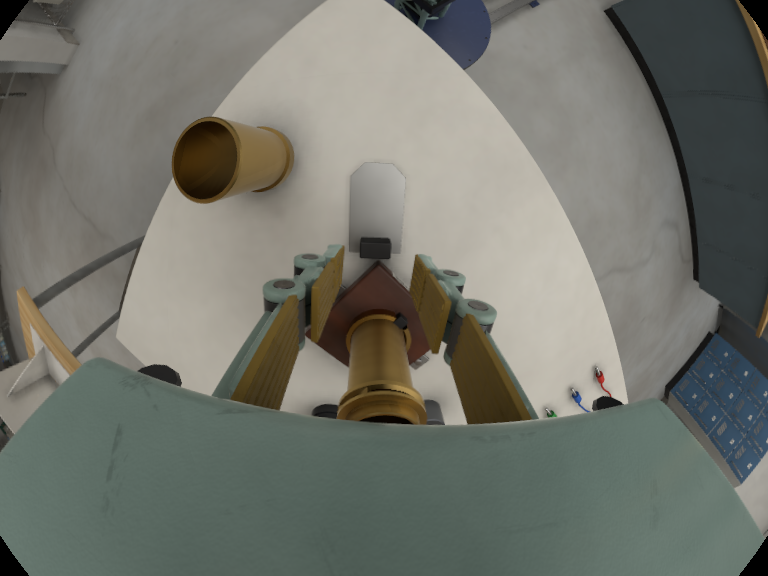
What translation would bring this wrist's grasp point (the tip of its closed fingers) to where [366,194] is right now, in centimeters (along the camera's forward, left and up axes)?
(5.3, 1.2, 8.3)

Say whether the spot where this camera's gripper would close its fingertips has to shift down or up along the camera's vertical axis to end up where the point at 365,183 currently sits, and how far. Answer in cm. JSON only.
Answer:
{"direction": "up", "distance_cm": 9.2}

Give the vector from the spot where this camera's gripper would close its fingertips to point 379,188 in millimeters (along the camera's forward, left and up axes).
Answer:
(51, 0, 88)

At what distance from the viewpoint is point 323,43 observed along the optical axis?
0.608 ft

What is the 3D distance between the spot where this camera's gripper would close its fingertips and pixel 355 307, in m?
0.09

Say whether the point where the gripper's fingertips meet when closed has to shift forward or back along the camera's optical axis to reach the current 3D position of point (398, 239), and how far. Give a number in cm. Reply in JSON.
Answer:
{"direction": "forward", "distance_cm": 7.4}

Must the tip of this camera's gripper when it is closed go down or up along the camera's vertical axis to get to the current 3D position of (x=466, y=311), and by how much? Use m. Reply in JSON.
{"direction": "down", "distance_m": 0.018}

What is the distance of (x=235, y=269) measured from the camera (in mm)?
279

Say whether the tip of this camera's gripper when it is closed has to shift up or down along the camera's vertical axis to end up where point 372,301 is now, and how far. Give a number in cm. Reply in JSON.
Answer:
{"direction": "down", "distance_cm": 2.1}

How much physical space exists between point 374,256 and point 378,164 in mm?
88

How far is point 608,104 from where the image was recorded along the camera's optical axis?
85.4 cm

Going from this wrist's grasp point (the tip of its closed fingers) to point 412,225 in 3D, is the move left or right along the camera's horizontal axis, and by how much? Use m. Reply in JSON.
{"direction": "right", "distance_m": 0.033}

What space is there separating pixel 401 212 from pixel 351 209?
0.05 meters

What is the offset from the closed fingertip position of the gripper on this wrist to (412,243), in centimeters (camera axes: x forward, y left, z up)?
(7.8, -3.3, 3.9)

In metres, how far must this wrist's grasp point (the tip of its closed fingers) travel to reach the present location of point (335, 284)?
0.03

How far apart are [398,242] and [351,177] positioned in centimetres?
8.0

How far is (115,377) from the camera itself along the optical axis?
26 mm

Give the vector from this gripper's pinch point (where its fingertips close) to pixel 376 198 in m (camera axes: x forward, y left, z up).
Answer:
(0.055, 0.003, 0.079)

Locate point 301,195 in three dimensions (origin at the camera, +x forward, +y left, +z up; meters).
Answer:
(0.251, 0.081, 0.091)

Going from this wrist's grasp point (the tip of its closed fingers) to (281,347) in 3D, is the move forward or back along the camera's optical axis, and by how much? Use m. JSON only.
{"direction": "back", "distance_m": 0.107}
